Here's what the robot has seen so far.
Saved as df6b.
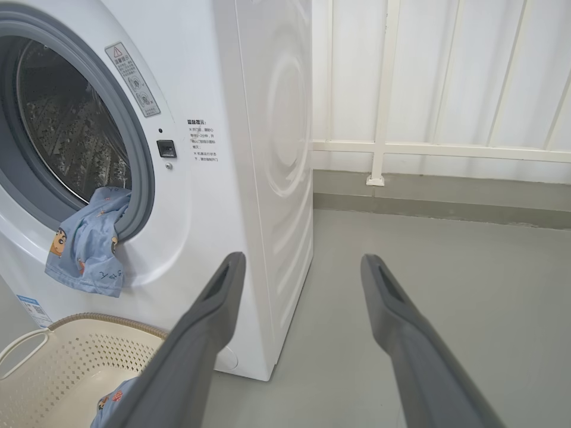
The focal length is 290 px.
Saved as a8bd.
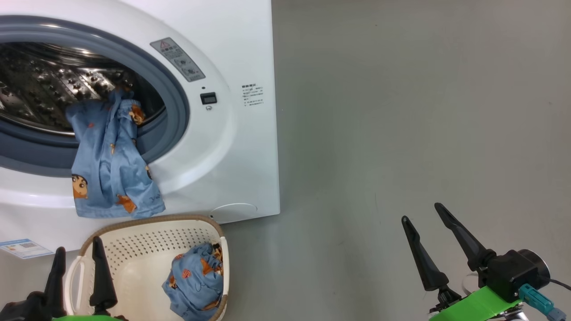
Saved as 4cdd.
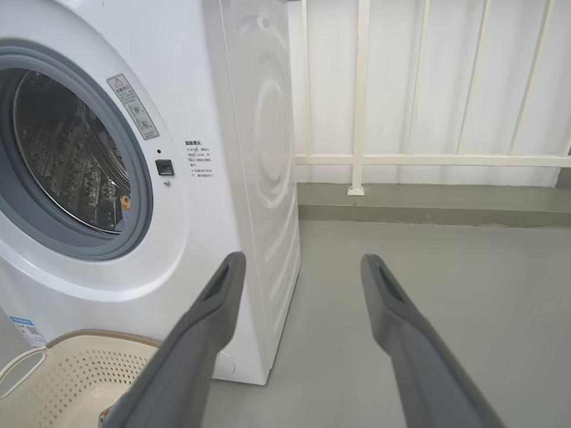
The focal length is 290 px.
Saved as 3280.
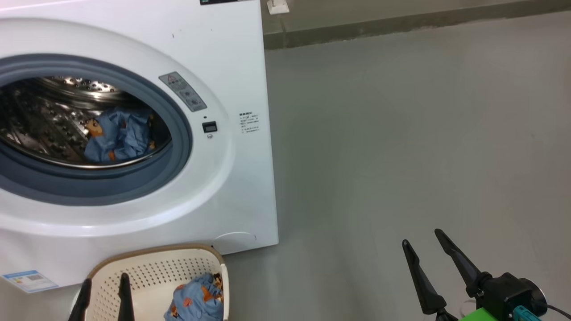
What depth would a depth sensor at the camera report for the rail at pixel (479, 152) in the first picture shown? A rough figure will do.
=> The depth is 96 centimetres.
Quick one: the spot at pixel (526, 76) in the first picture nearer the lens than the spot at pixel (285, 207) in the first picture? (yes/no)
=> No.
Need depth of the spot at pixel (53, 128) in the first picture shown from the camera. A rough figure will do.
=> It's 55 centimetres away.
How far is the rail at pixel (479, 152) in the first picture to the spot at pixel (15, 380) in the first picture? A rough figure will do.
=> About 131 centimetres, straight-line.
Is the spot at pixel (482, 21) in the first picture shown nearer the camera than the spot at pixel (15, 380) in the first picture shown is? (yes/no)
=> No.
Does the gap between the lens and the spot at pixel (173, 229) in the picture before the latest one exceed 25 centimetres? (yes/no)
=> Yes.
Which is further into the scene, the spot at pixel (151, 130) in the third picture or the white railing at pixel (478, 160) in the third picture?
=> The white railing at pixel (478, 160) in the third picture is further.
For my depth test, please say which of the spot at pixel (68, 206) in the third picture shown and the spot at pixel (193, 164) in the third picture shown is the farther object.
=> The spot at pixel (68, 206) in the third picture shown, I'd say.
